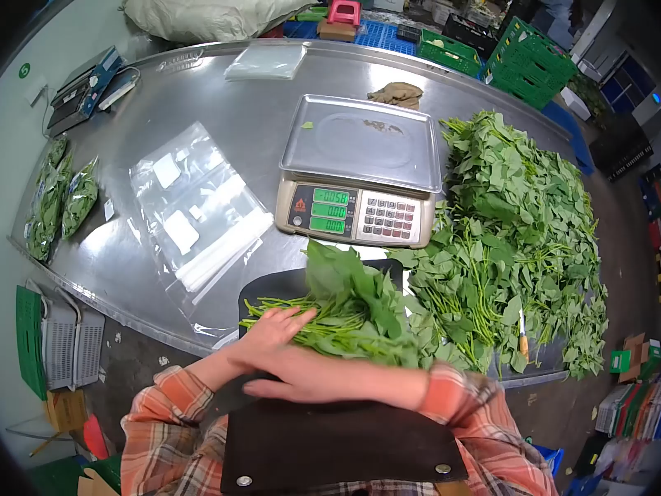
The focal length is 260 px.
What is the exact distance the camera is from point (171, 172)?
0.55 metres

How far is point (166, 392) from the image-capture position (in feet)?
0.81

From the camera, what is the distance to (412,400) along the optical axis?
250 mm

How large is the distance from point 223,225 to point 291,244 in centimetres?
17.0

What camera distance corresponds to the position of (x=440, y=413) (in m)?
0.24

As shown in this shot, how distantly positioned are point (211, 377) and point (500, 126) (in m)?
0.78

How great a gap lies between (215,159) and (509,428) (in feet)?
2.52

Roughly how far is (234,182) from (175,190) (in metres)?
0.16

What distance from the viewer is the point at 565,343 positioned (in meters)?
0.51

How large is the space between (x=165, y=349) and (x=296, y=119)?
1380 millimetres

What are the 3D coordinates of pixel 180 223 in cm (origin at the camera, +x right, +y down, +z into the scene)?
(-35.9, -5.8, 53.2)

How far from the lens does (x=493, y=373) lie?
0.49m

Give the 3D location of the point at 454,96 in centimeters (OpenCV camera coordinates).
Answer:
(46.0, -57.1, 74.8)

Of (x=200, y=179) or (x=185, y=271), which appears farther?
(x=200, y=179)

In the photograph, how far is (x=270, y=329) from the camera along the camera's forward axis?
0.39 meters

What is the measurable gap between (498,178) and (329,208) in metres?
0.38

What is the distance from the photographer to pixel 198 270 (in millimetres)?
514

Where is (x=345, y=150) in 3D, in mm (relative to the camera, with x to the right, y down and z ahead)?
(30, -204, 503)

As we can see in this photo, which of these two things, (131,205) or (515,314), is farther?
(131,205)

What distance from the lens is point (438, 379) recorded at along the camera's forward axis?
0.26 metres
